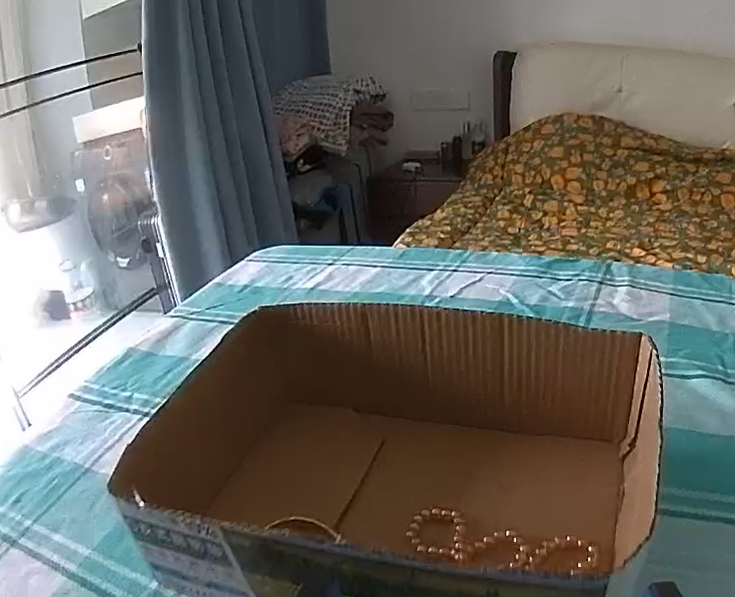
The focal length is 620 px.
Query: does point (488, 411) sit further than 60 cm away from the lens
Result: no
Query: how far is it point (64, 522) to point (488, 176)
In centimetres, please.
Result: About 192.0 cm, straight-line.
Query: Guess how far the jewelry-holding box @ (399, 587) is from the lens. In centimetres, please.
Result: It's about 25.1 cm away.
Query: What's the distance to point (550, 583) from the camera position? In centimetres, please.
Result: The depth is 21.6 cm.
